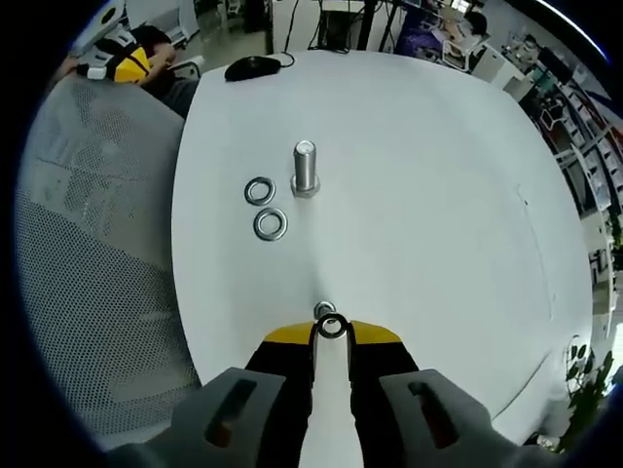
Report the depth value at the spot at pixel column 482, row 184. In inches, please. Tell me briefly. Close to 10.8 inches.
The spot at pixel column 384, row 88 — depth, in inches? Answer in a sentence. I'd estimate 12.7 inches.
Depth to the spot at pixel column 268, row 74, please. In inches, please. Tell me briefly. Roughly 12.0 inches from the viewpoint.
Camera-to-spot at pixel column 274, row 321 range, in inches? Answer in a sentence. I'd estimate 7.3 inches.
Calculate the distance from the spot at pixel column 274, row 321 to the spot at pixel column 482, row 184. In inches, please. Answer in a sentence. I'd say 14.9 inches.
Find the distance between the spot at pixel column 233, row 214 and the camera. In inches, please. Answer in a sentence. It's about 8.5 inches away.
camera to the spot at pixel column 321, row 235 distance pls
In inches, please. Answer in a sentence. It's 8.6 inches away.
